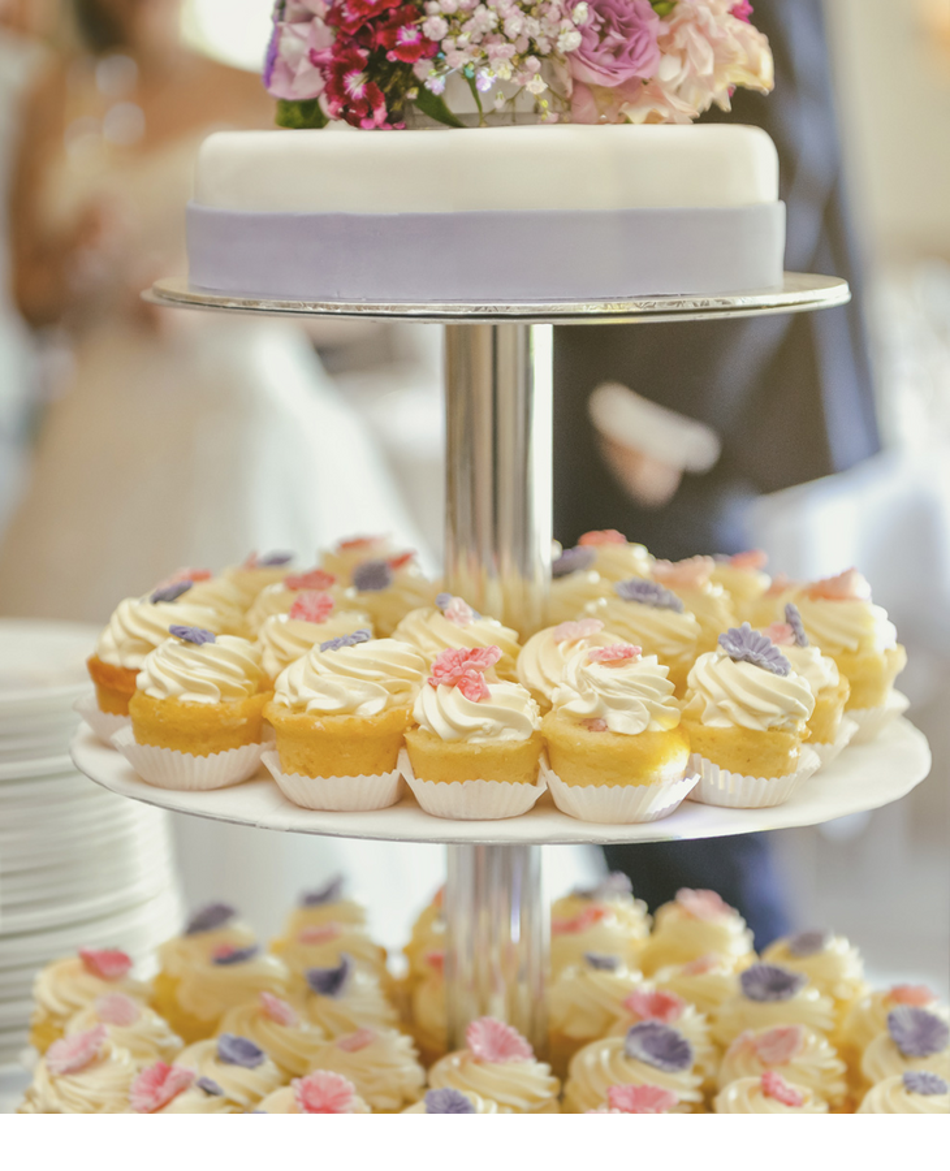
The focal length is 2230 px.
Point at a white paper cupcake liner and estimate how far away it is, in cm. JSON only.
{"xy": [618, 799], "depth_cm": 76.6}
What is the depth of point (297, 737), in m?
0.790
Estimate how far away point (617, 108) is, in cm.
80.6
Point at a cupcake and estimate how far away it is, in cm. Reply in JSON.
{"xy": [747, 722], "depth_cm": 78.2}
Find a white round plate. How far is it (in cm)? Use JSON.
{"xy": [547, 822], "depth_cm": 77.3}
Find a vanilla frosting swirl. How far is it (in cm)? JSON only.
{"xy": [353, 679], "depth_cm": 80.5}
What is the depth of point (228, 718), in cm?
81.2
